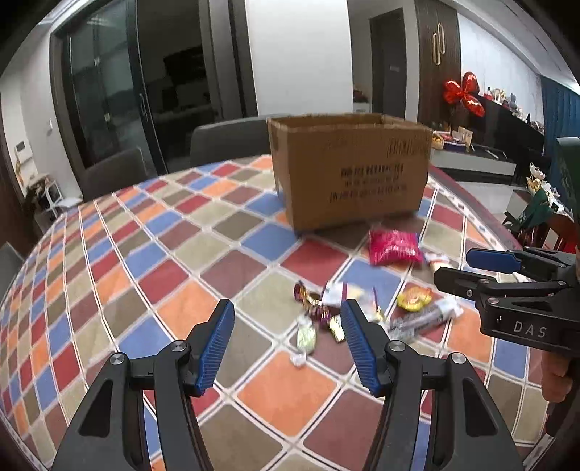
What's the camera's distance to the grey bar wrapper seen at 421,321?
18.7 cm
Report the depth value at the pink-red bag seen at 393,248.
25.9 cm
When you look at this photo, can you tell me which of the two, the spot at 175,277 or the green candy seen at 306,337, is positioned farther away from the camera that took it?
The spot at 175,277
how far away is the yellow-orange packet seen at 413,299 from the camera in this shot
20.4 cm
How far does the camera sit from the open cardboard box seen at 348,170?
26.4 cm
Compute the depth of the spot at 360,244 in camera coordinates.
29.8 cm
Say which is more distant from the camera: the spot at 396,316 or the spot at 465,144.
The spot at 465,144
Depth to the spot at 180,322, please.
22.6 cm
